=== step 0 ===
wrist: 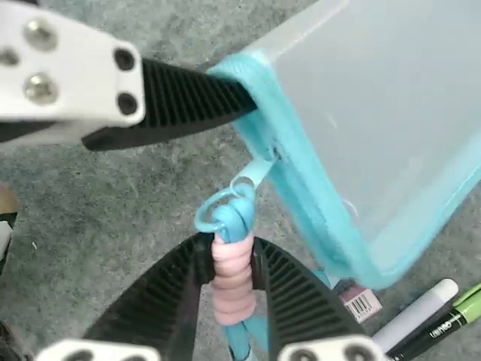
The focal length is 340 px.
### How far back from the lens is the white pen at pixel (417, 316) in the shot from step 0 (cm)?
23.5 centimetres

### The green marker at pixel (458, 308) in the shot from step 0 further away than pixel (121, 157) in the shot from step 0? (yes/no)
Yes

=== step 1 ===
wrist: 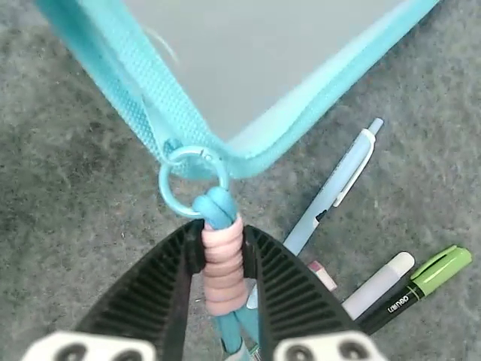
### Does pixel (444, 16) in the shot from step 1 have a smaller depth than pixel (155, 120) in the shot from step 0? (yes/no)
No

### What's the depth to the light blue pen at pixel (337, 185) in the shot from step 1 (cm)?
20.9 centimetres

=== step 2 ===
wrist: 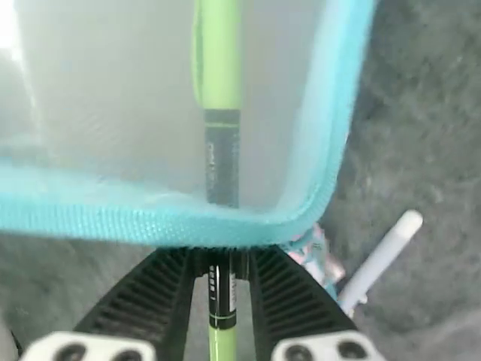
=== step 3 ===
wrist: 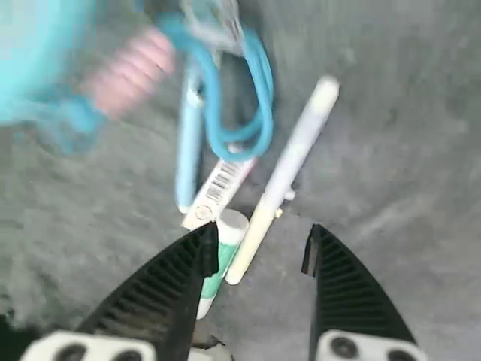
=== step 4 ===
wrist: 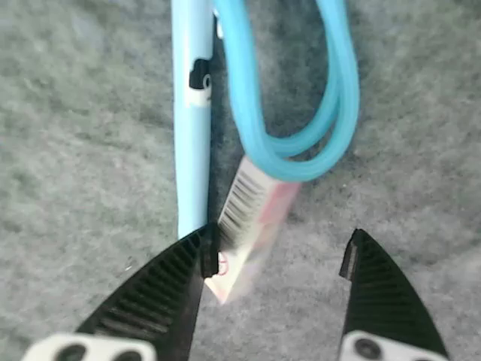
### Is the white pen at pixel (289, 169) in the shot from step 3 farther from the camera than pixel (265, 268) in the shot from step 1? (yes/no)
Yes

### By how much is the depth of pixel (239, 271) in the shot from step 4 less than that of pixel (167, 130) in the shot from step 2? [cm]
4.0 centimetres

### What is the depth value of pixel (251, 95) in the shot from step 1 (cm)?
19.9 centimetres

